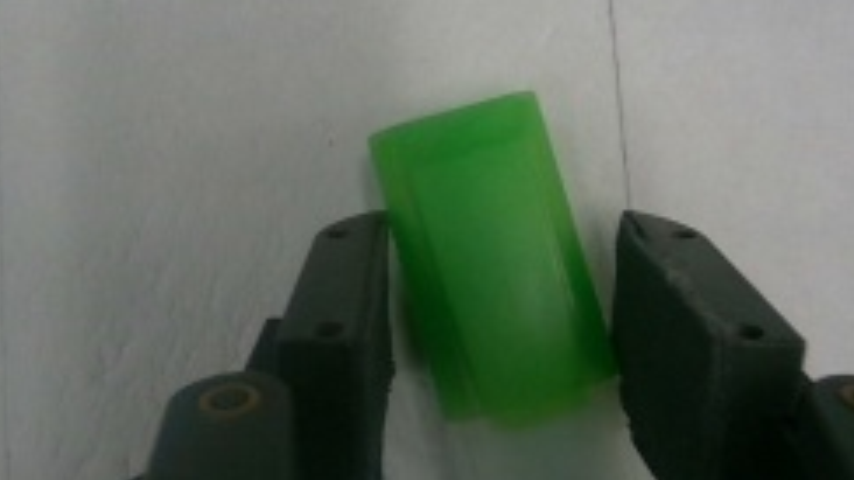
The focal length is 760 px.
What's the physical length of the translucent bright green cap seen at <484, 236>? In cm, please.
4.1 cm.

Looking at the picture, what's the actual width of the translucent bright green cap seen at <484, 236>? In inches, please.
0.9 in.

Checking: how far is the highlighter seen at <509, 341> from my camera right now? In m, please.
0.096 m.

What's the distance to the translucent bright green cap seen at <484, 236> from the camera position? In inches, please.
3.8 in.

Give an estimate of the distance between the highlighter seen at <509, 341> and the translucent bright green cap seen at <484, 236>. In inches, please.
0.5 in.

